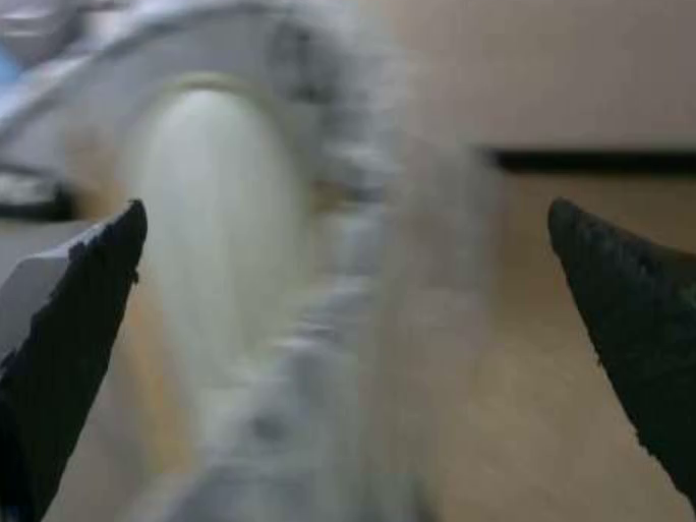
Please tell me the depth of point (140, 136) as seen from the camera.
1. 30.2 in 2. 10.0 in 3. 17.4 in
2

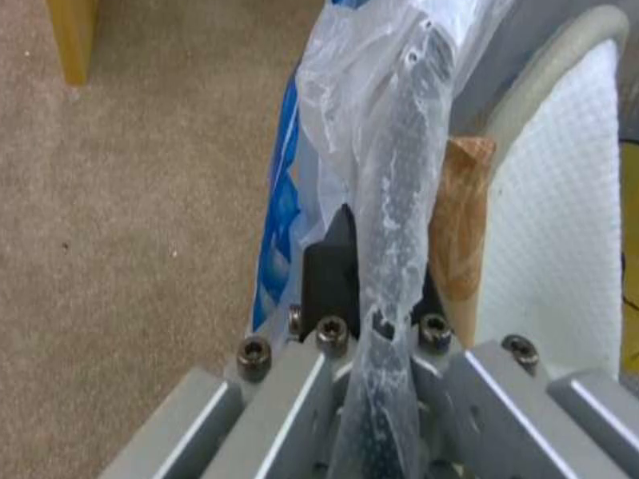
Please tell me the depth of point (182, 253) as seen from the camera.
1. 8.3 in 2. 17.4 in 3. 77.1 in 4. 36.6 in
2

